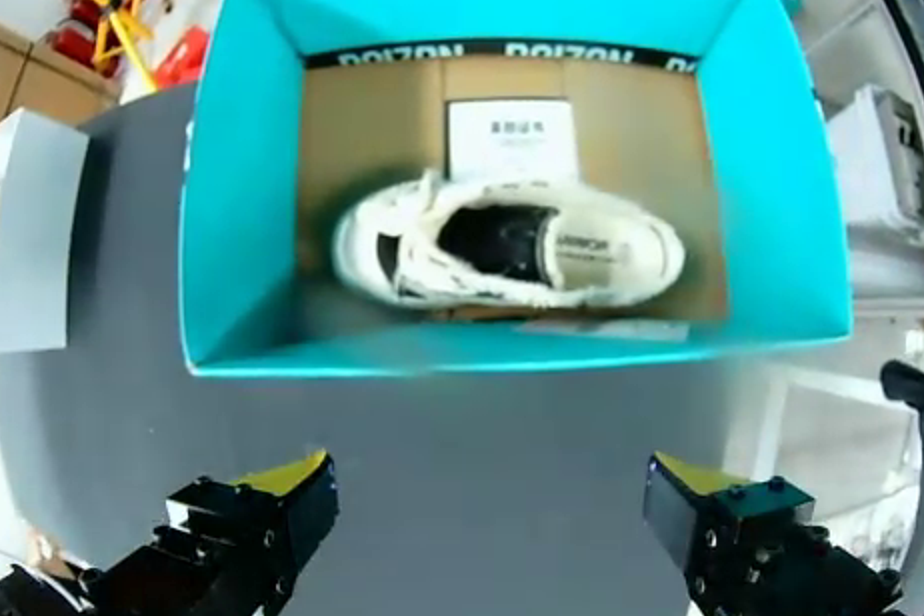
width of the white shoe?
7.8 cm
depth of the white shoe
26.3 cm
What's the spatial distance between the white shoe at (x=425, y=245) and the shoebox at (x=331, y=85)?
21.6 cm
